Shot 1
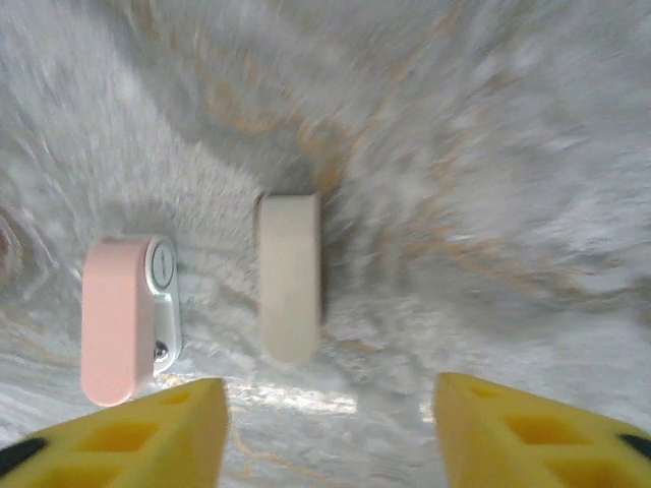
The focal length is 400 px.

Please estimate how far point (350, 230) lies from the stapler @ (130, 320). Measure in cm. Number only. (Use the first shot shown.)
9.7
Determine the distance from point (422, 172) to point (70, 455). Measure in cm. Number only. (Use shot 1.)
15.3
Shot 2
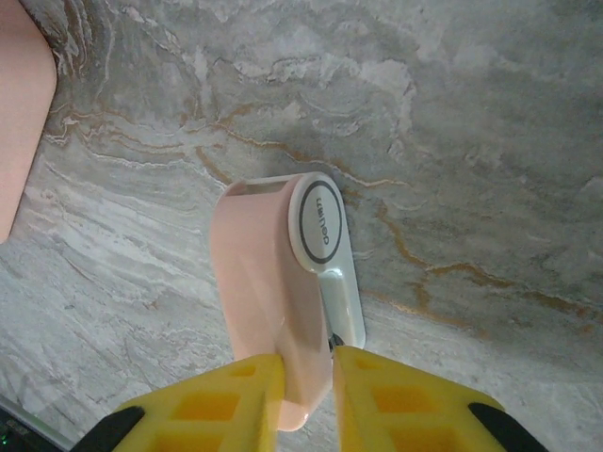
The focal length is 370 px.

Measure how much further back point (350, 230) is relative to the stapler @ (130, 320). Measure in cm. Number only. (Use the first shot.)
2.7
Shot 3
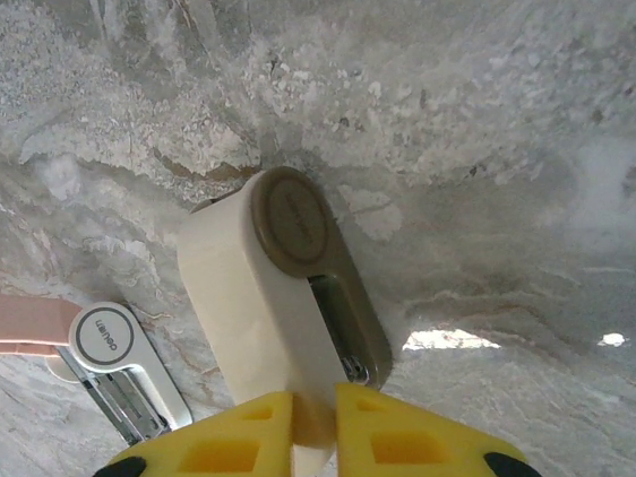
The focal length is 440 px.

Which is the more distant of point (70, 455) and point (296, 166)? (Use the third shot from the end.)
point (296, 166)
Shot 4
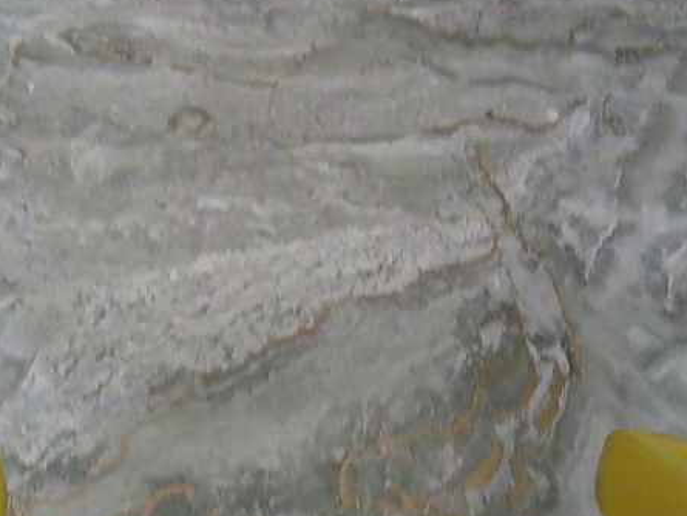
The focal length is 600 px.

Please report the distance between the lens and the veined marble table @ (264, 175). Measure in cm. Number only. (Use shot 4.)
19.3
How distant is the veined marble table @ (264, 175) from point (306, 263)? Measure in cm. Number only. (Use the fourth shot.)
3.5
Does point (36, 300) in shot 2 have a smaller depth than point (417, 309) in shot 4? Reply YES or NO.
NO
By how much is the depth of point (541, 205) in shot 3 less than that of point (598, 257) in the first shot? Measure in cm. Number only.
9.0
